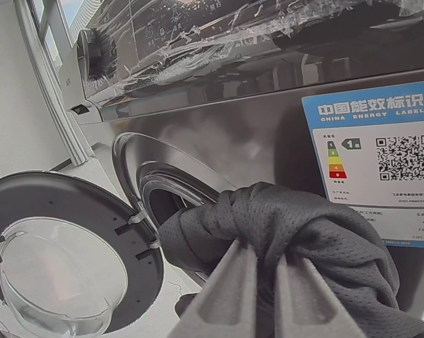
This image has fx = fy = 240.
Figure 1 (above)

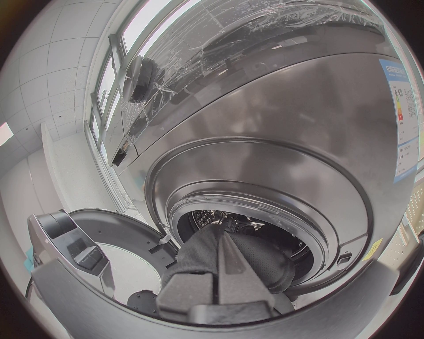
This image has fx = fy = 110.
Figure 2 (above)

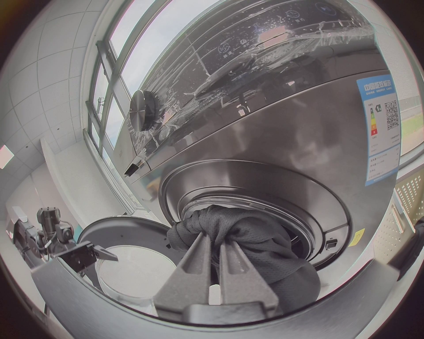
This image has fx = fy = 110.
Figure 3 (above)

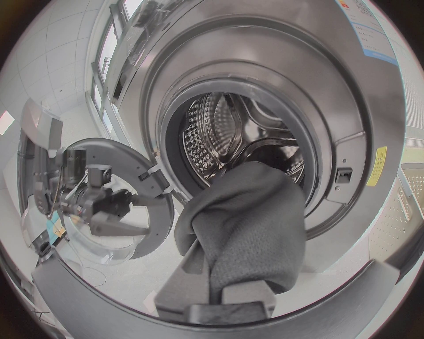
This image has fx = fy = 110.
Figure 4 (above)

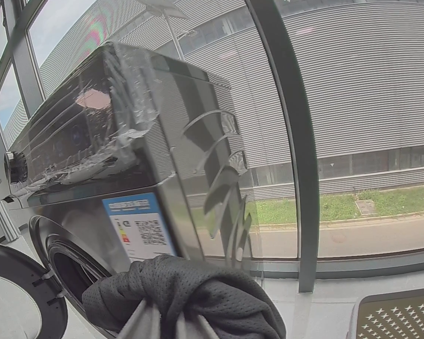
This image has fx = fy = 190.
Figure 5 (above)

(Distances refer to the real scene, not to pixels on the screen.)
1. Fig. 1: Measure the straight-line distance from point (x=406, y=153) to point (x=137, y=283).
60.5 cm
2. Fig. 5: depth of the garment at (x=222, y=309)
7.3 cm
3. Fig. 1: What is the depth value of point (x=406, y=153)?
8.6 cm
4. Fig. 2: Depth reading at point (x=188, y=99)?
9.4 cm
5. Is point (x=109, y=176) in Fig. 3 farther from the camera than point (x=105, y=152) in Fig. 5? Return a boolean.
true
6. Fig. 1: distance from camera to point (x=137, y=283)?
55.4 cm
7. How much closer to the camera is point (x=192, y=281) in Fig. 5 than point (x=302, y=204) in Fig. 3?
4.8 cm
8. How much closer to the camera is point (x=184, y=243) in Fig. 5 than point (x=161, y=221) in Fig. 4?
18.7 cm
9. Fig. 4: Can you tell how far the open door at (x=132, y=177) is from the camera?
27.0 cm
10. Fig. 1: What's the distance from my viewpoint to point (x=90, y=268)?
49.2 cm
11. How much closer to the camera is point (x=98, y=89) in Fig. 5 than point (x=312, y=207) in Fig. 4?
2.2 cm
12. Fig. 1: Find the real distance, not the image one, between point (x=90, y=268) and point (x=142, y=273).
11.6 cm
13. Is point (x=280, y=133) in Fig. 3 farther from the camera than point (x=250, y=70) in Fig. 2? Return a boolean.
true
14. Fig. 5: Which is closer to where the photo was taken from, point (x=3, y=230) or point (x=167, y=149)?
point (x=167, y=149)
